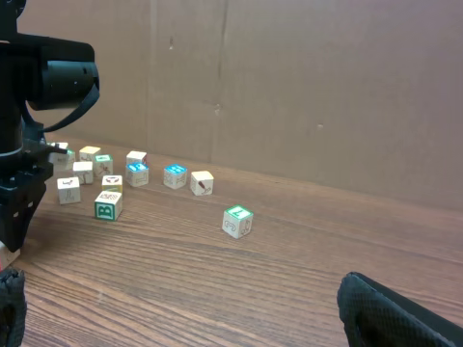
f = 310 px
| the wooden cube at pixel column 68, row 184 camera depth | 0.472 metres. |
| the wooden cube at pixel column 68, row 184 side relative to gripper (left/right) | Left. |
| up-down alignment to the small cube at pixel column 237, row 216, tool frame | Down by 0.156 metres. |
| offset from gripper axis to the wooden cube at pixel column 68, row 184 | Left by 0.184 metres; down by 0.141 metres. |
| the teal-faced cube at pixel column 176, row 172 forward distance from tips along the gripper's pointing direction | 0.413 metres. |
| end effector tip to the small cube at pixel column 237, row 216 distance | 0.331 metres. |
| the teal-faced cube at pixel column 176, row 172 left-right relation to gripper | Left. |
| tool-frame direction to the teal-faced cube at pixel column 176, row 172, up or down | Down. |
